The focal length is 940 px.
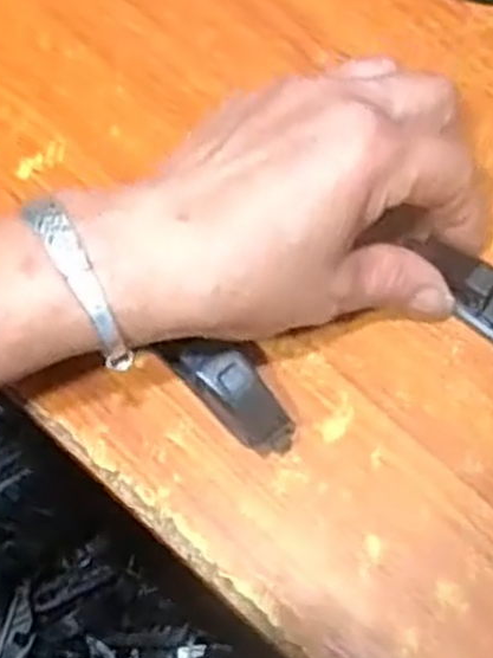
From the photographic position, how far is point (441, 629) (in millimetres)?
317

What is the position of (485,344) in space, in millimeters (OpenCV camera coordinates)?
(90, 7, 356)

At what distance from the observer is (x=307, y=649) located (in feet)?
1.028

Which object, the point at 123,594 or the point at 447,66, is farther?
the point at 123,594

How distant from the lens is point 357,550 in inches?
12.92

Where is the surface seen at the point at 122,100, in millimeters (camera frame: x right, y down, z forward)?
(-50, -90, 402)

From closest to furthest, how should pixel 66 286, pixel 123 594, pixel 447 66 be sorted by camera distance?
pixel 66 286 < pixel 447 66 < pixel 123 594

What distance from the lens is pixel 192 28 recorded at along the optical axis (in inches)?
16.32

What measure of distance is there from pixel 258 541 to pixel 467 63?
0.692ft

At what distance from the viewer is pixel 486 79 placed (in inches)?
15.65

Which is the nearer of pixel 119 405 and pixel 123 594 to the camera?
pixel 119 405

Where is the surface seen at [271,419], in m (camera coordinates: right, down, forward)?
(0.009, 0.033, 0.337)

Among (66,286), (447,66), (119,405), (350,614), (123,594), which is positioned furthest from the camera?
(123,594)

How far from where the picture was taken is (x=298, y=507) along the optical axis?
0.335 metres

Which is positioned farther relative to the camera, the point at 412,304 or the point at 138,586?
the point at 138,586

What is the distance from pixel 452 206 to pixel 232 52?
129 millimetres

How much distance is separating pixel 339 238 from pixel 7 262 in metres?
0.101

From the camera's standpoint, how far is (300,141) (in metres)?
0.300

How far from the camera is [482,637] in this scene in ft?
1.035

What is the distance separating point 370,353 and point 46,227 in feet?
0.431

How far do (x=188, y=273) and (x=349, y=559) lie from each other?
0.384 ft

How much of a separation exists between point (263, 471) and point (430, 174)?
11.6 centimetres

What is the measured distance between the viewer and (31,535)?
68.1 centimetres
